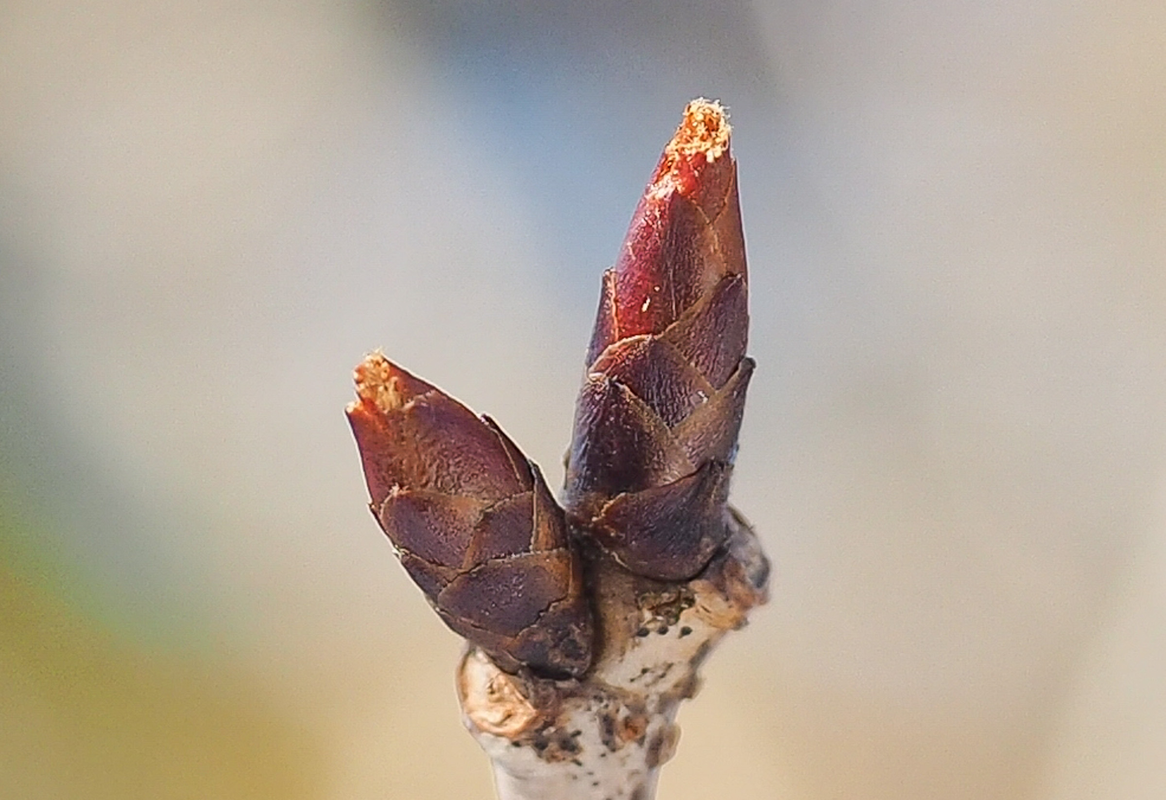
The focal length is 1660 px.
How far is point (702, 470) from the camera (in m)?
0.036
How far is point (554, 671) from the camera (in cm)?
3.8
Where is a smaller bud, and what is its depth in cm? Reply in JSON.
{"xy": [471, 521], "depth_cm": 3.4}
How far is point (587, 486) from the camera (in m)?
0.037
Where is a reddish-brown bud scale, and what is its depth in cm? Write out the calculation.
Position in the image: (667, 366)
Edges: (639, 573), (702, 100)
Apparent size = sqrt((702 - 639)^2 + (573 - 100)^2) = 477 px
Actual size ≈ 1.0 cm
Depth = focal length * actual size / apparent size = 1660 * 1.0 / 477 = 3.5 cm
